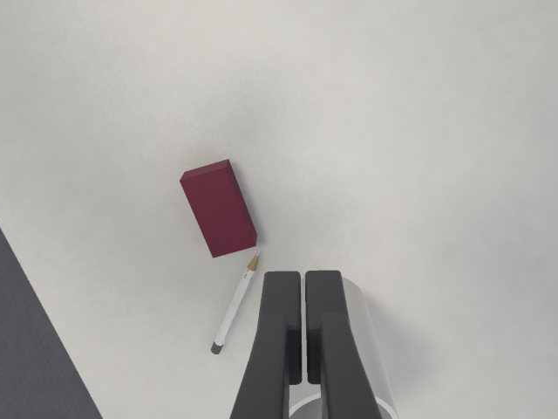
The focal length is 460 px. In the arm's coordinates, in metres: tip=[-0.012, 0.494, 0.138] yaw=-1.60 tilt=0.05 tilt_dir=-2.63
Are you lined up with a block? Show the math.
Block: at (219, 208)
Going straight down, the gripper lands at: (290, 103)
Gap right in the image ≈ -0.046 m
Gap up in the image ≈ -0.060 m
Image right, in the arm's axes = (cos(yaw), sin(yaw)) = (cos(-1.60), sin(-1.60)) = (-0.029, -1.000)
Image up, in the arm's axes = (-sin(yaw), cos(yaw)) = (1.000, -0.029)
Move = gap right · image right + gap up · image up = -0.046 · (-0.029, -1.000) + (-0.060) · (1.000, -0.029) = (-0.059, 0.048) m
Target = tip + move = (-0.012, 0.494) + (-0.059, 0.048) = (-0.071, 0.542) m
Length of the move = √((-0.059)² + 0.048²) = 0.076 m
Lined up (within 0.02 m)? 0.076 ≥ 0.02, so no
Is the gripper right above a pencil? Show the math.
Pencil: at (234, 305)
Going straight down, the gripper lands at: (290, 103)
Gap right in the image ≈ -0.043 m
Gap up in the image ≈ -0.141 m
Image right, in the arm's axes = (cos(yaw), sin(yaw)) = (cos(-1.60), sin(-1.60)) = (-0.029, -1.000)
Image up, in the arm's axes = (-sin(yaw), cos(yaw)) = (1.000, -0.029)
Move = gap right · image right + gap up · image up = -0.043 · (-0.029, -1.000) + (-0.141) · (1.000, -0.029) = (-0.140, 0.047) m
Target = tip + move = (-0.012, 0.494) + (-0.140, 0.047) = (-0.152, 0.541) m
Length of the move = √((-0.140)² + 0.047²) = 0.148 m
Lined up (within 0.02 m)? 0.148 ≥ 0.02, so no
